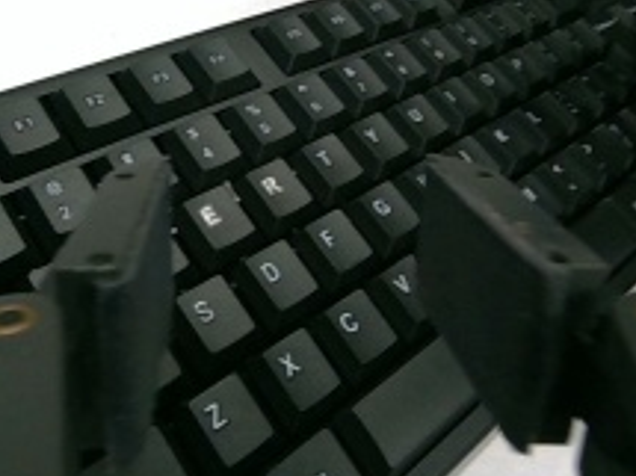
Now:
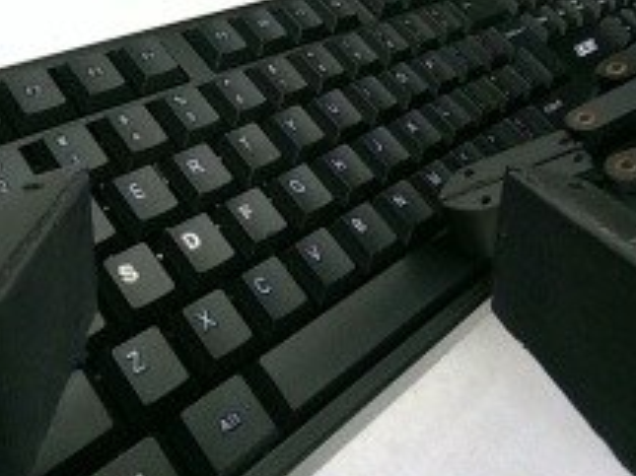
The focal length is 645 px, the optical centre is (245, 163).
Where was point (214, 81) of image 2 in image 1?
[286, 86]
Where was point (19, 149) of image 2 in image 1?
[81, 168]
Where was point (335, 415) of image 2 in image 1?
[431, 472]
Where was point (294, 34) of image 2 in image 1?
[370, 30]
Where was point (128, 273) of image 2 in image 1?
[204, 311]
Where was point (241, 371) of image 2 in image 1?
[329, 424]
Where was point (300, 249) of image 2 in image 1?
[386, 280]
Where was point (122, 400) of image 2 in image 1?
[203, 461]
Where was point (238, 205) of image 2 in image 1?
[318, 230]
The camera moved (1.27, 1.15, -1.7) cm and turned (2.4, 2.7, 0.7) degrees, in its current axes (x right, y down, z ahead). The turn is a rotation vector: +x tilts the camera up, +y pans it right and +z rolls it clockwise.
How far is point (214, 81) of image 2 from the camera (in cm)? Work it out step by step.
In image 1: (286, 86)
Lens distortion: small
Corrected for the turn = (286, 86) rotated by (-2.4, -2.7, -0.7) degrees = (255, 113)
Disparity in x = 255 - 214 = 41 px
Pixels from centre = 255 - 245 = 10 px
Depth = (focal length * move right - pixels from centre * move ahead) / disparity = (645 * 1.27 - 10 * (-1.7)) / 41 = (819.15 - (-17)) / 41 = 836.15 / 41 = 20.4 cm
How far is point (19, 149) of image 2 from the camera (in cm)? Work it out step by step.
In image 1: (81, 168)
Lens distortion: small
Corrected for the turn = (81, 168) rotated by (-2.4, -2.7, -0.7) degrees = (48, 198)
Disparity in y = 198 - 149 = 49 px
Pixels from centre = 198 - 163 = 35 px
Depth = (focal length * move down - pixels from centre * move ahead) / disparity = (645 * 1.15 - 35 * (-1.7)) / 49 = (741.75 - (-59.5)) / 49 = 801.25 / 49 = 16.4 cm
